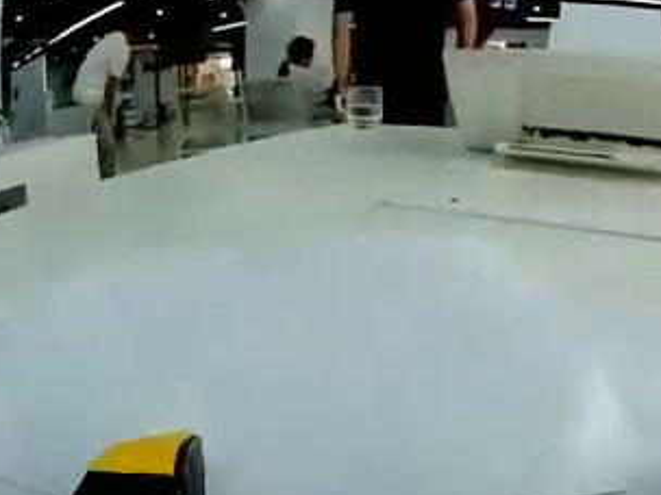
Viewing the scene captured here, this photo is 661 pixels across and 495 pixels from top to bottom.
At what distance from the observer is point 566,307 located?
0.613ft

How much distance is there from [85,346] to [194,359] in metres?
0.062

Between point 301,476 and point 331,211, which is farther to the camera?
point 331,211

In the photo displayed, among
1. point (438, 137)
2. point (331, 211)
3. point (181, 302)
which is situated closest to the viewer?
point (181, 302)

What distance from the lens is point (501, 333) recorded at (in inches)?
6.89

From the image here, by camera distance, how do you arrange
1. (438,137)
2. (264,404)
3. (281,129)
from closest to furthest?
(264,404) → (438,137) → (281,129)

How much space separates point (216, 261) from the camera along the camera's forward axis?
0.910 feet

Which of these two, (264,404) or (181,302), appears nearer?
(264,404)

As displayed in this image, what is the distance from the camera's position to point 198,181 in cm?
53.4

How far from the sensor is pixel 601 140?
1.753 ft

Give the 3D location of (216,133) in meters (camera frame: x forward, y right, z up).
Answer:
(3.440, -0.921, 0.863)

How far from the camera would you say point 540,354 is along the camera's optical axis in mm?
157

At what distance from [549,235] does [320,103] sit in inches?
110.10

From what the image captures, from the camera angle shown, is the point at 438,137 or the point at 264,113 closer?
the point at 438,137

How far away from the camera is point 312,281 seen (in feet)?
0.793

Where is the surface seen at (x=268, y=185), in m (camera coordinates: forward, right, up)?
(0.472, -0.066, 0.063)

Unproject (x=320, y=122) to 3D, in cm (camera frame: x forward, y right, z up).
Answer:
(294.2, -8.5, 81.1)

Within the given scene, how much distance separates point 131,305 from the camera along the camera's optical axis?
8.95 inches

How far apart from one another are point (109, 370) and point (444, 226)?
0.233 m

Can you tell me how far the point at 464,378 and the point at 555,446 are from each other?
4.4cm

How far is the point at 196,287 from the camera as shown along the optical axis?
0.244m

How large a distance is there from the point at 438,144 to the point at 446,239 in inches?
18.35

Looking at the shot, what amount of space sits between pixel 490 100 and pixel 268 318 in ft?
1.617
